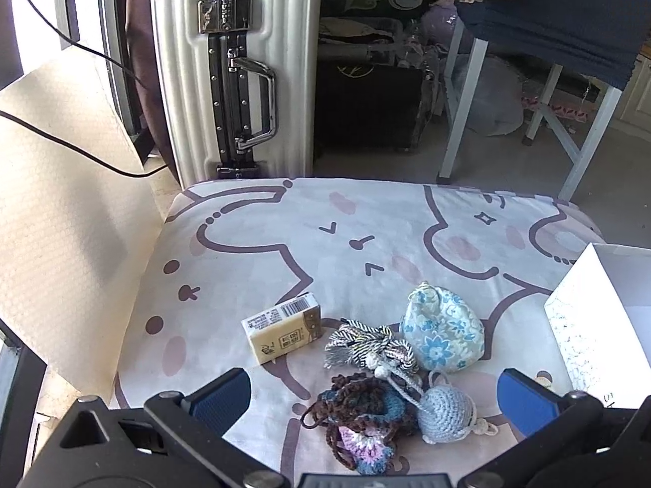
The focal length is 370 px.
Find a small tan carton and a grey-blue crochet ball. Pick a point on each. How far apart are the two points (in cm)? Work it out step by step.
Small tan carton: pixel (282, 334), depth ≈ 34.6 cm
Grey-blue crochet ball: pixel (447, 413), depth ≈ 30.0 cm
Offset in the image plane ≈ 16.1 cm
Depth offset = 34.6 - 30.0 = 4.6 cm
Distance = √(offset in the image plane² + depth offset²) = √(16.1² + 4.6²) = 16.7 cm
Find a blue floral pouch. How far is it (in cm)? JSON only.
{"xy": [443, 328], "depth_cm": 38.4}
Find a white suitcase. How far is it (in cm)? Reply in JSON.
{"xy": [235, 63], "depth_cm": 41.2}
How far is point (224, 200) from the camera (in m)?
0.508
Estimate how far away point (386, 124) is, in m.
0.884
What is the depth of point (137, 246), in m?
0.430
